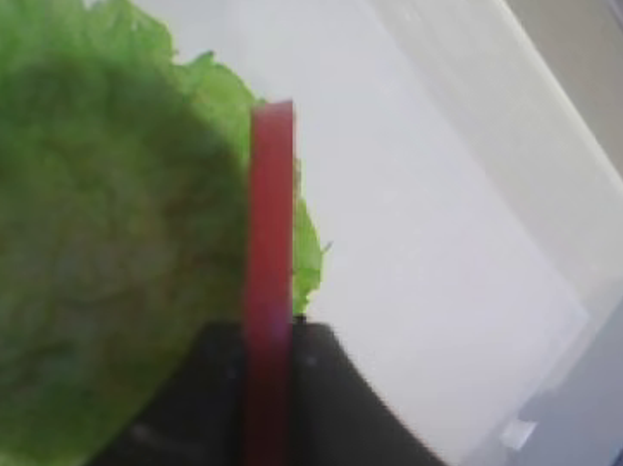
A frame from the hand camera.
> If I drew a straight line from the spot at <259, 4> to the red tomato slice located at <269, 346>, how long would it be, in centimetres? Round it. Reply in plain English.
Approximately 12 centimetres.
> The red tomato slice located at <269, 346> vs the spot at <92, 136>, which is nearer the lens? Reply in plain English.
That would be the red tomato slice located at <269, 346>.
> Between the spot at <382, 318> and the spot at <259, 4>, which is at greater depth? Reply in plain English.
I'd go with the spot at <382, 318>.
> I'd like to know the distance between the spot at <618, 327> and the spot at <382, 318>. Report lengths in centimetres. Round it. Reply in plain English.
That's roughly 9 centimetres.
